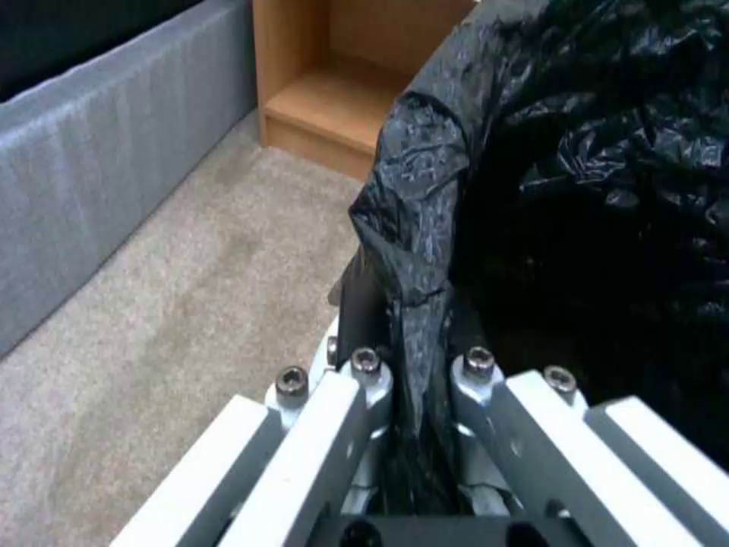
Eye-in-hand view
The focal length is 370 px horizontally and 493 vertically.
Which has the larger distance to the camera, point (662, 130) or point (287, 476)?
point (662, 130)
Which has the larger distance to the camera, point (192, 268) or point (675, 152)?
point (192, 268)
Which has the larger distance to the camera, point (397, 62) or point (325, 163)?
point (397, 62)
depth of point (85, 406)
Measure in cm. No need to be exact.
41
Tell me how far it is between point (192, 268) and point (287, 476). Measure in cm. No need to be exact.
53
